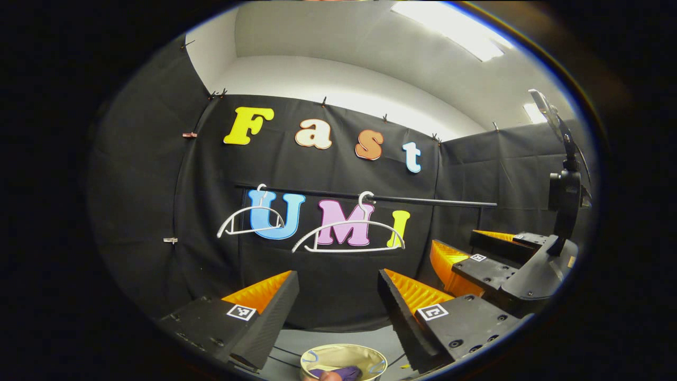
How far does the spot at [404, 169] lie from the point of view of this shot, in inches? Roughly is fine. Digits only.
48
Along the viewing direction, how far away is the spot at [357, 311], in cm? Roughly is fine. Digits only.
94
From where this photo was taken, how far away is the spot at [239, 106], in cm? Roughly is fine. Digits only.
95
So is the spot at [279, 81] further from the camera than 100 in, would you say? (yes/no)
no
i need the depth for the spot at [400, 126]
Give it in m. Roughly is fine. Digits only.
1.31
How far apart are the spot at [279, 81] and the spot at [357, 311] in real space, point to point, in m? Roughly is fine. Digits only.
2.41
